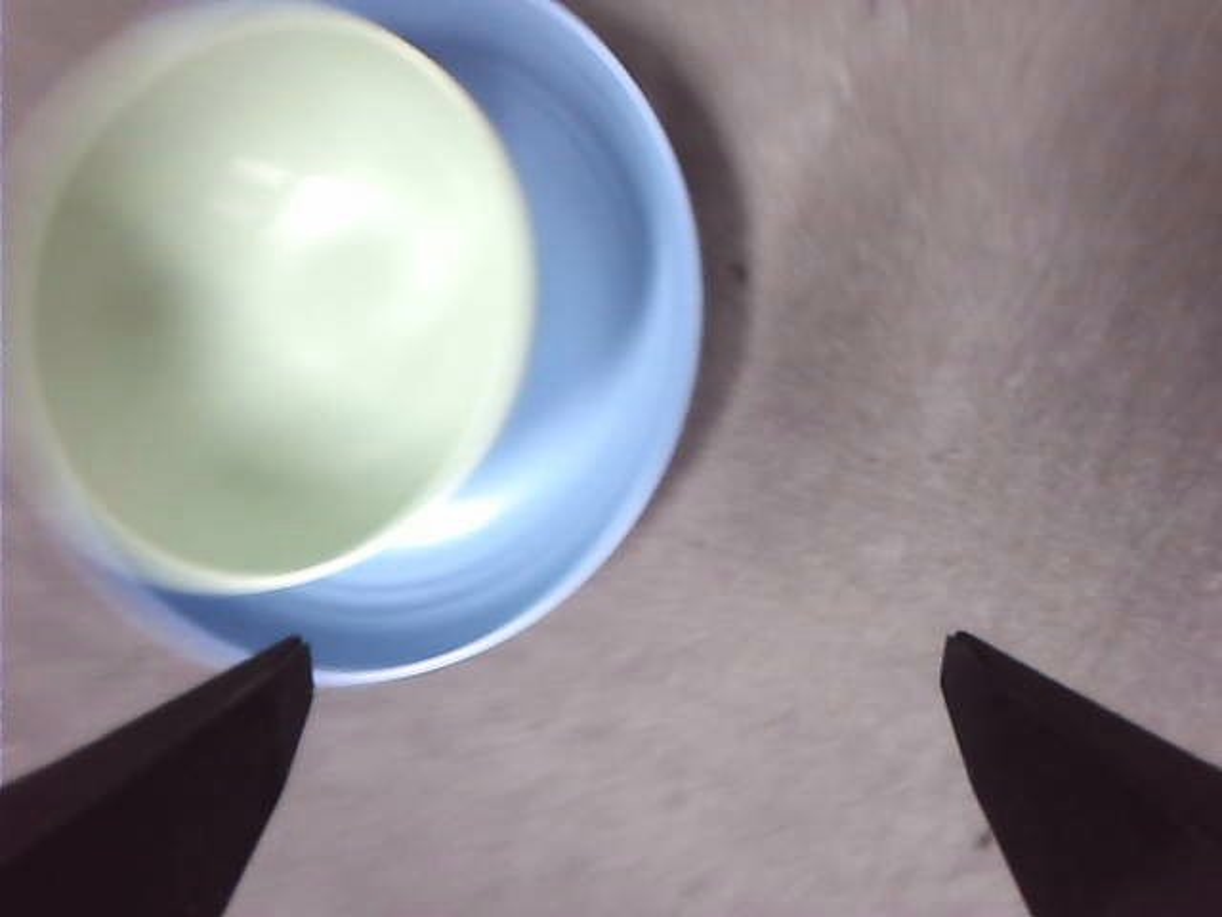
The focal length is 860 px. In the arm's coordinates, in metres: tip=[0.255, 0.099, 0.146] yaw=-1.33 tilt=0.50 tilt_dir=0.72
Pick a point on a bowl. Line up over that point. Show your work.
Bowl: pixel (270, 285)
Spot straight below the gripper: (733, 592)
Error right in the picture ≈ -0.138 m
Error up in the picture ≈ 0.089 m
Picture right, in the arm's axes = (cos(yaw), sin(yaw)) = (cos(-1.33), sin(-1.33)) = (0.238, -0.971)
Picture up, in the arm's axes = (-sin(yaw), cos(yaw)) = (0.971, 0.238)
Move = error right * picture right + error up * picture up = -0.138 * (0.238, -0.971) + 0.089 * (0.971, 0.238) = (0.054, 0.155) m
Goal = tip + move = (0.255, 0.099) + (0.054, 0.155) = (0.309, 0.254) m
Distance to move = sqrt(0.054^2 + 0.155^2) = 0.164 m
Lined up before moving (within 0.02 m)? 0.164 >= 0.02, so no
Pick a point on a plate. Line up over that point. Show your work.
Plate: pixel (590, 323)
Spot straight below the gripper: (733, 592)
Error right in the picture ≈ -0.040 m
Error up in the picture ≈ 0.076 m
Picture right, in the arm's axes = (cos(yaw), sin(yaw)) = (cos(-1.33), sin(-1.33)) = (0.238, -0.971)
Picture up, in the arm's axes = (-sin(yaw), cos(yaw)) = (0.971, 0.238)
Move = error right * picture right + error up * picture up = -0.040 * (0.238, -0.971) + 0.076 * (0.971, 0.238) = (0.064, 0.057) m
Goal = tip + move = (0.255, 0.099) + (0.064, 0.057) = (0.319, 0.156) m
Distance to move = sqrt(0.064^2 + 0.057^2) = 0.086 m
Lined up before moving (within 0.02 m)? 0.086 >= 0.02, so no
